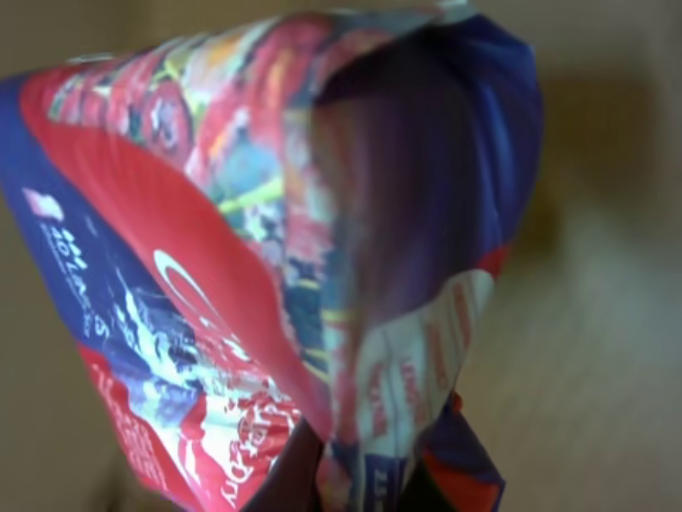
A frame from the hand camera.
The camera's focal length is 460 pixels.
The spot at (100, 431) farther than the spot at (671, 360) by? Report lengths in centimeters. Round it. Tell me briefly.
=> 27cm.
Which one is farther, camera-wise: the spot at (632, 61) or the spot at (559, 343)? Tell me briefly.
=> Farther: the spot at (559, 343)
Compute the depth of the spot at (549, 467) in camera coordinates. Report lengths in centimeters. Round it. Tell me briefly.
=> The spot at (549, 467) sits about 22cm away.
